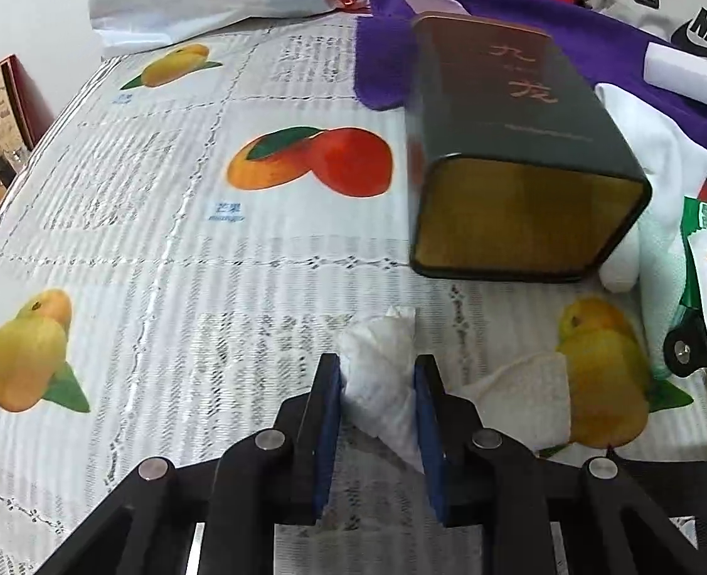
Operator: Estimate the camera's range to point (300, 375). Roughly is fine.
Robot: about 13 cm
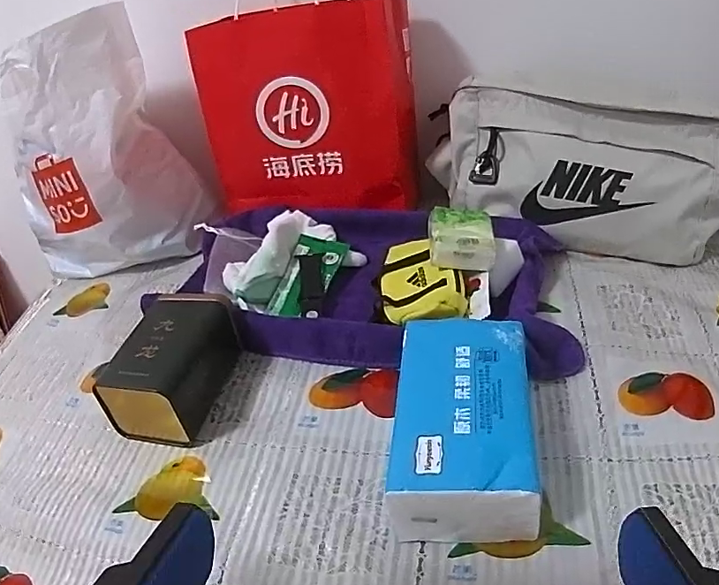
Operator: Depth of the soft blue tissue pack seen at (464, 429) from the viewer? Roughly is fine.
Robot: about 31 cm
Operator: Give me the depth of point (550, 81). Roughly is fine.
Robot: about 54 cm
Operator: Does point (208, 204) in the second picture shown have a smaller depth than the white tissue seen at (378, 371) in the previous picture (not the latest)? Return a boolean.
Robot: false
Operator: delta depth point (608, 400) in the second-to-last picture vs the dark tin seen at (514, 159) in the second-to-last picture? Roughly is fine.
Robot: about 2 cm
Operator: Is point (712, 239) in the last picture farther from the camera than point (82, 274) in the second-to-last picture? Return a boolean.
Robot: true
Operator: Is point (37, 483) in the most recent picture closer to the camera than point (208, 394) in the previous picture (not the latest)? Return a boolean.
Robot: false
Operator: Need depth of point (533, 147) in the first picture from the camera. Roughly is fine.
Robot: about 10 cm
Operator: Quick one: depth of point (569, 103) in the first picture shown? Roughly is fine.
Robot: about 11 cm
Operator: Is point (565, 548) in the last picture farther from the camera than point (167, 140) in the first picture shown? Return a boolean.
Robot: true
